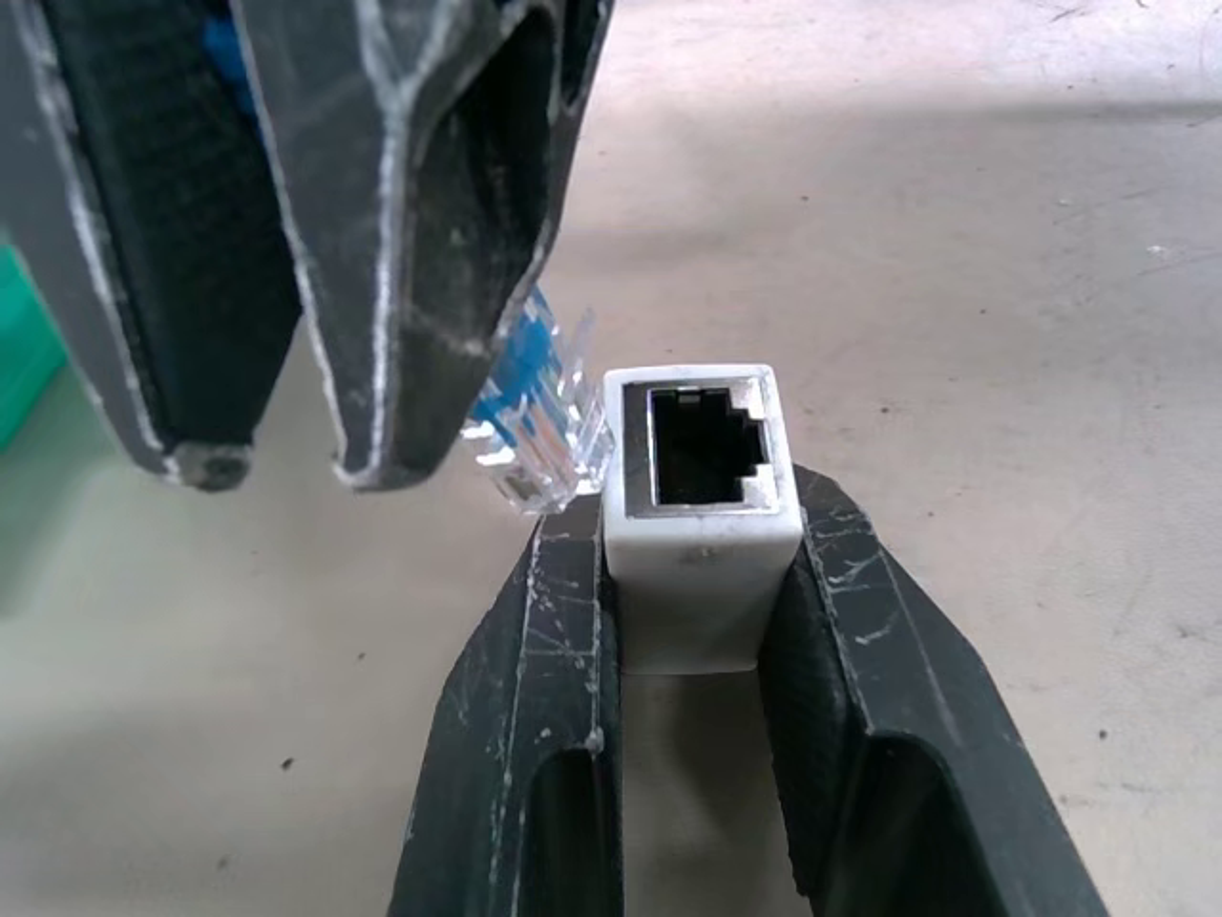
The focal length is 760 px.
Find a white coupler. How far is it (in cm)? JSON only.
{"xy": [694, 516], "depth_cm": 6.8}
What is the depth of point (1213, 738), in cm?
8.1
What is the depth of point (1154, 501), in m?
0.10
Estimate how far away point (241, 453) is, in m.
0.05
